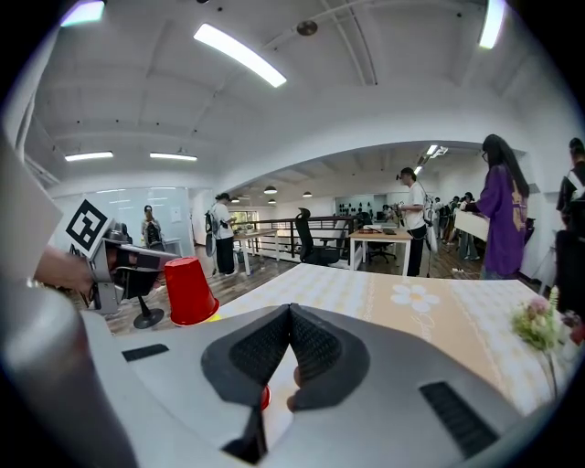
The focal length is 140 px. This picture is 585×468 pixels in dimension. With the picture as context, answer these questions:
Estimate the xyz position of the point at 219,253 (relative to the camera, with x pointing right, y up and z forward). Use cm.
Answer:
(-134.2, -27.9, 239.1)

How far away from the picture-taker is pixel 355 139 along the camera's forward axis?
188.1 cm

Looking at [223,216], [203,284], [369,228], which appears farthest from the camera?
[223,216]

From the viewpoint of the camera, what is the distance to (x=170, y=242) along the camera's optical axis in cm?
301.5

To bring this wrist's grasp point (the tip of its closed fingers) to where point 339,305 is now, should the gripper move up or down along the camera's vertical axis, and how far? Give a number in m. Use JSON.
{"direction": "down", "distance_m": 0.155}

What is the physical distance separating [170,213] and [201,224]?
1.24 m

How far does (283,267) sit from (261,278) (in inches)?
23.68

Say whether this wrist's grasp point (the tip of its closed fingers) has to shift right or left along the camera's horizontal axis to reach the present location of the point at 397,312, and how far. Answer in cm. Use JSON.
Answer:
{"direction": "right", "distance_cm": 30.8}

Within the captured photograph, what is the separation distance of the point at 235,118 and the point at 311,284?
4.08 meters

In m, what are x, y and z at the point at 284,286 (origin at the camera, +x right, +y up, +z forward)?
(-0.029, -0.196, 0.546)

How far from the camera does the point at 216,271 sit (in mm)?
2687

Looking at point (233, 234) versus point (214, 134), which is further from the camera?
point (214, 134)

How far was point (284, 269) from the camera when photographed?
2711 mm

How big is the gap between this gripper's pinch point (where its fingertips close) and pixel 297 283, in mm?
477

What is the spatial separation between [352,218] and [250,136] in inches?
132.42

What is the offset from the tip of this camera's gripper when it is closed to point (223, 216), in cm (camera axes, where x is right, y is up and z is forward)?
(-119.7, 44.9, 215.8)

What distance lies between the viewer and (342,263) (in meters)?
2.43

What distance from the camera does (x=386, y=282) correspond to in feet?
1.57

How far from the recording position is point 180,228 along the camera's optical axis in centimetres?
367.1

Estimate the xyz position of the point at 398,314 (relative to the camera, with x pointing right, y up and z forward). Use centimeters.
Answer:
(29.6, -21.3, 30.0)

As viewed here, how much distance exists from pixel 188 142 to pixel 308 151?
3570 mm

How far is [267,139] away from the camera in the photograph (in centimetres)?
289.3

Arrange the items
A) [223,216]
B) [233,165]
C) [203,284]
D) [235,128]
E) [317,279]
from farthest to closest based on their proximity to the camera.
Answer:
[233,165], [235,128], [223,216], [317,279], [203,284]

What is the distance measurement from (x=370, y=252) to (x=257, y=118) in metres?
4.25

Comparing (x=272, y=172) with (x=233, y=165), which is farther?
(x=233, y=165)

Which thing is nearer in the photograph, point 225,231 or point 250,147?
point 225,231

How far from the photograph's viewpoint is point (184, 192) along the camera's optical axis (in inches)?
145.66
